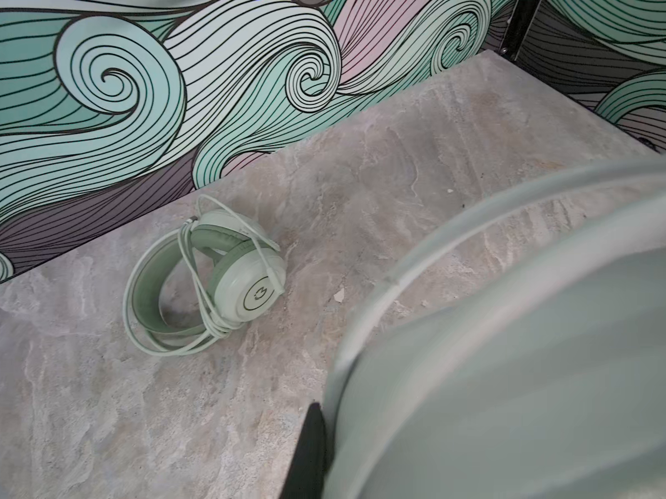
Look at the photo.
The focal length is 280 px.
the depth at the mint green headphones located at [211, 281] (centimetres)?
33.0 cm
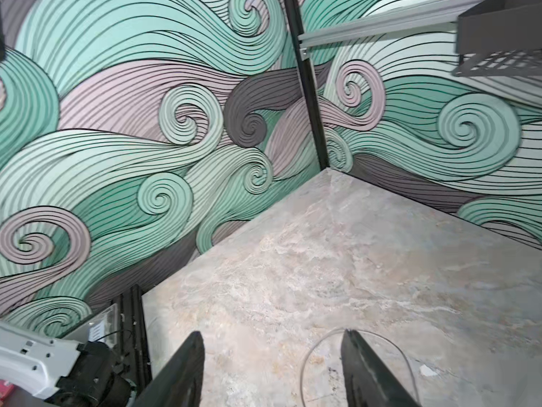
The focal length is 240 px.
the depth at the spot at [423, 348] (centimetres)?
38.7 cm
